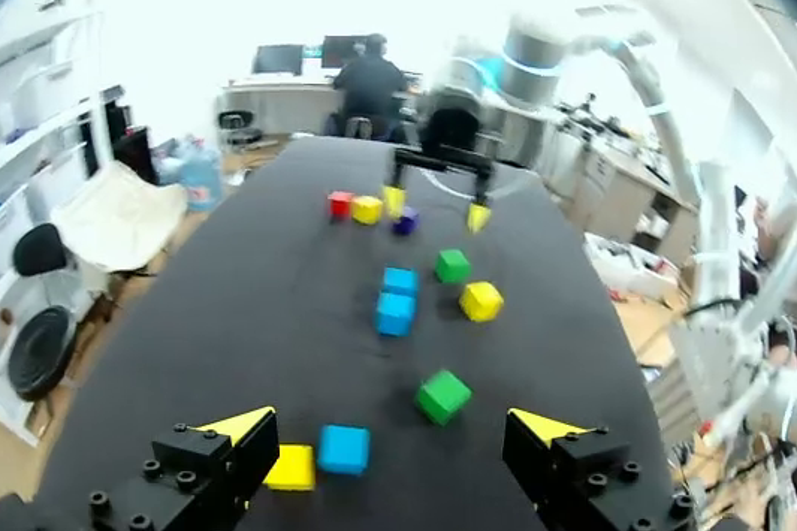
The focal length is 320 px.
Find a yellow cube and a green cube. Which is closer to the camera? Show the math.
Yellow cube: pixel (480, 299), depth ≈ 33.9 cm
Green cube: pixel (443, 395), depth ≈ 25.2 cm
Comparison: 25.2 < 33.9
Answer: green cube
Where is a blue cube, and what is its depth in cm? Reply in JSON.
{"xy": [343, 447], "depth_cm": 20.9}
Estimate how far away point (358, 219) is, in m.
0.478
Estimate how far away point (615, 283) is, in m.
1.685
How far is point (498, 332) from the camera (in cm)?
34.9
